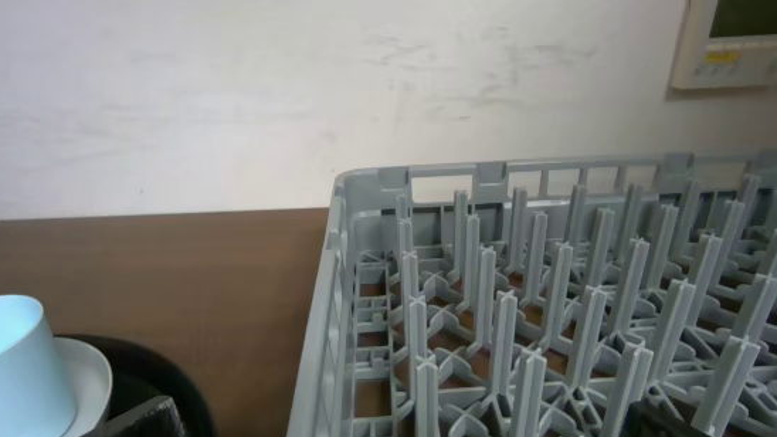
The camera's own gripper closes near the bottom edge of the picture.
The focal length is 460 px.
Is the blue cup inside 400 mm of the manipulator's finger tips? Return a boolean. true
